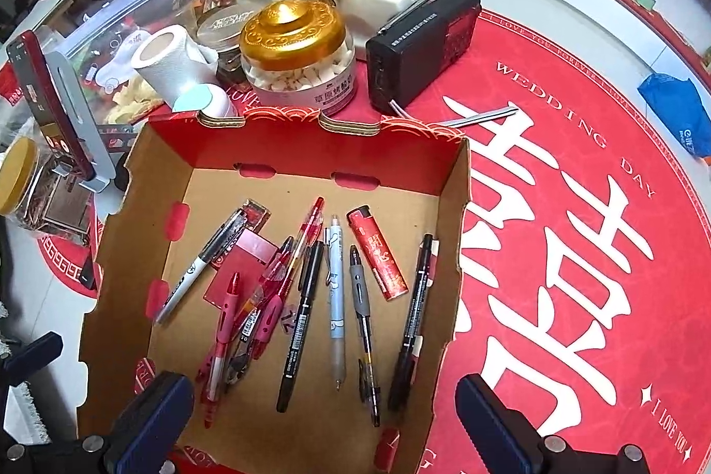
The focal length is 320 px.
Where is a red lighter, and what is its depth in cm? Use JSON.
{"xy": [373, 246], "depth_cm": 24.3}
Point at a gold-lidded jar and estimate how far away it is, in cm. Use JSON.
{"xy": [296, 45], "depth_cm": 19.2}
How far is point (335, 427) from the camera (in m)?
0.236
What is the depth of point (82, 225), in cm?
35.1
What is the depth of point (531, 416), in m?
0.214
